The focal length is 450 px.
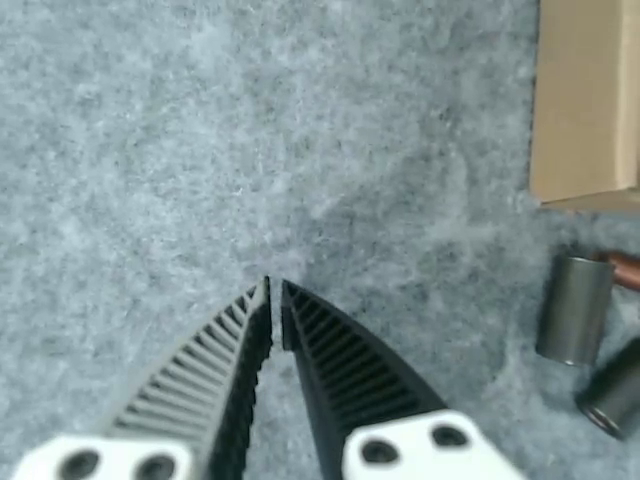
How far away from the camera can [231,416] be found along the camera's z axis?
85 millimetres

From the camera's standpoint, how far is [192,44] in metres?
0.141

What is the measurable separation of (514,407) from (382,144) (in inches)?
3.70

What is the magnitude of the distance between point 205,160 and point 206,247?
0.027 m

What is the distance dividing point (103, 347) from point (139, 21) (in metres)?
0.101

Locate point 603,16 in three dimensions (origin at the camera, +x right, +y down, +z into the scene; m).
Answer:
(0.075, -0.060, 0.119)

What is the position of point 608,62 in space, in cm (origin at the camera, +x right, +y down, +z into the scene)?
(7.4, -4.6, 11.5)

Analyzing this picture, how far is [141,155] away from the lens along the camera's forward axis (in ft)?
0.456

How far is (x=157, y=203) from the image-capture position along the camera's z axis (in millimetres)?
139

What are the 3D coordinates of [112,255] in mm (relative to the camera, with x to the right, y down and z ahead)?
(-63, 4, 138)

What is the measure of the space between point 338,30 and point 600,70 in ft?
0.249

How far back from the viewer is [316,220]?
0.465 ft

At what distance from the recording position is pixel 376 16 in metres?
0.146

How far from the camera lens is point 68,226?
0.137 metres

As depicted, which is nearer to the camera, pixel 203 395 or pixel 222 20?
pixel 203 395

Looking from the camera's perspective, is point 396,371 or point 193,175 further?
point 193,175

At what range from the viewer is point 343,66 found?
14.4cm

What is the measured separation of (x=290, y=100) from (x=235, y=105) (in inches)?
0.68

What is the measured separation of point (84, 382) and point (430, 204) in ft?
0.393

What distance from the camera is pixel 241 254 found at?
0.140m
